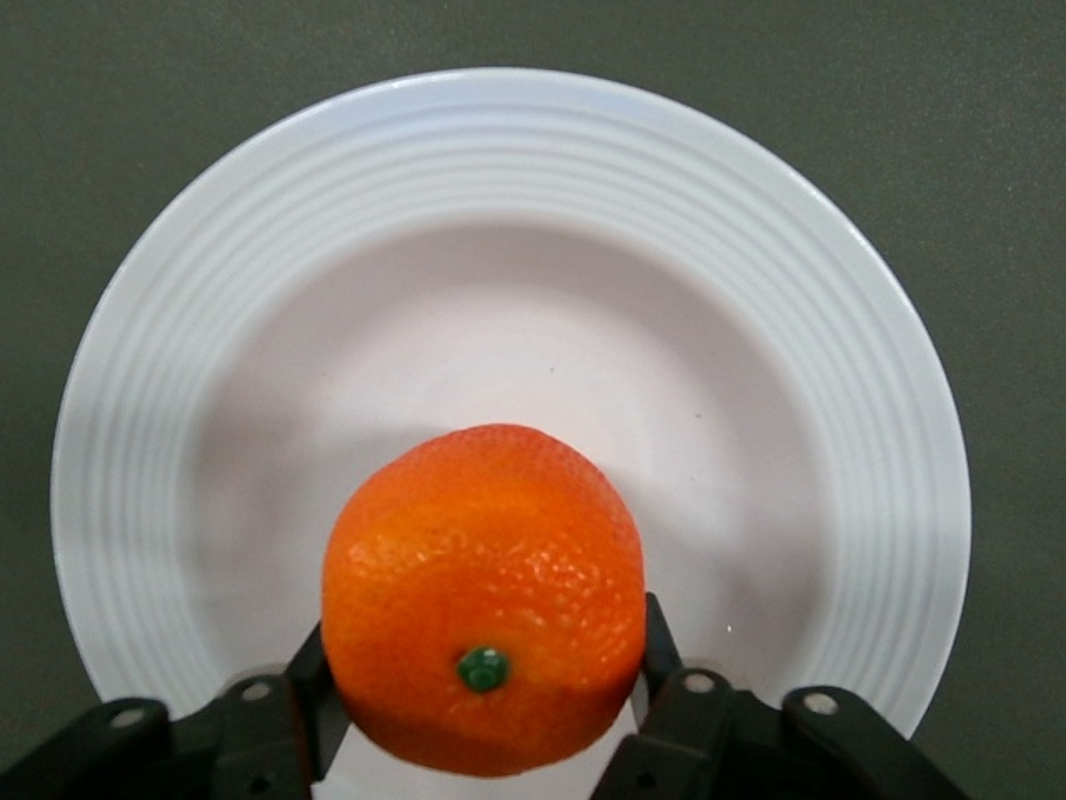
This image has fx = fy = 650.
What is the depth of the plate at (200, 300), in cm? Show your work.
Real span ≈ 20.8 cm
Edges: (67, 383), (954, 409)
Span in pixels = √((954 - 67)² + (409 - 383)²) = 887 px
Depth = focal length · real span / span in pixels = 650 · 20.8 / 887 = 15.2 cm
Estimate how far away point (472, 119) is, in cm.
14.3
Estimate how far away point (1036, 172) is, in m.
0.17
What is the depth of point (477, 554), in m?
0.11
